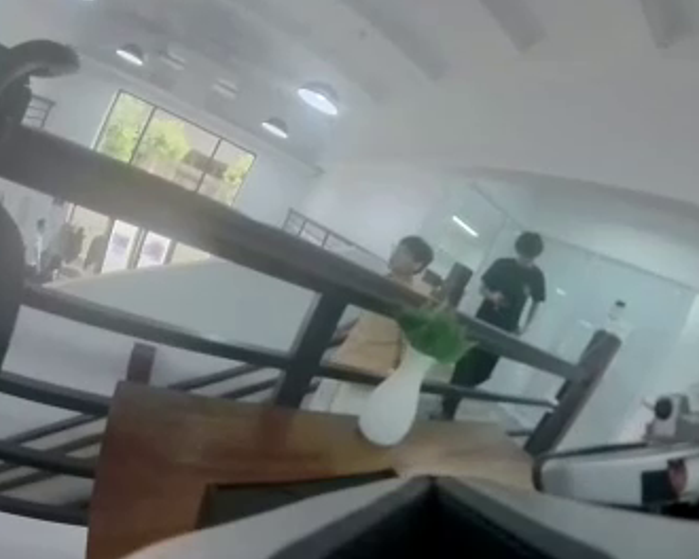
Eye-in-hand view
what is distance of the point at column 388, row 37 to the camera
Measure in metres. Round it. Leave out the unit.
3.6
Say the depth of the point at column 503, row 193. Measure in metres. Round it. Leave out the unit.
4.1
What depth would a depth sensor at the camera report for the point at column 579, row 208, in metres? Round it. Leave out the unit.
3.5
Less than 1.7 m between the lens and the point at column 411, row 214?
Nope
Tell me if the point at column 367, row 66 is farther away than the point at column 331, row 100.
Yep
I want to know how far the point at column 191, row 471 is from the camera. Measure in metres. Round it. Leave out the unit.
0.4
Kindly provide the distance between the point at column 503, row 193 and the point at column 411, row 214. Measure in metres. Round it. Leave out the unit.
1.4
